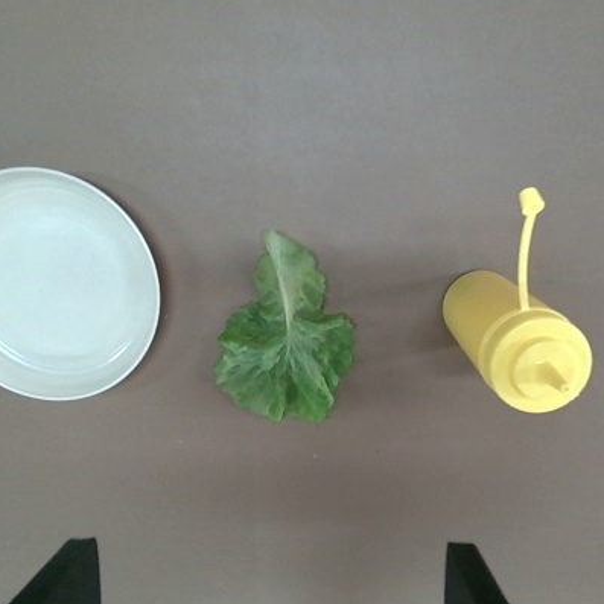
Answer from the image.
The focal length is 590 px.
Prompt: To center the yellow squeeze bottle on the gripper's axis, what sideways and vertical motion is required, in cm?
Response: The offset is 13.9 cm to the right and 3.1 cm up.

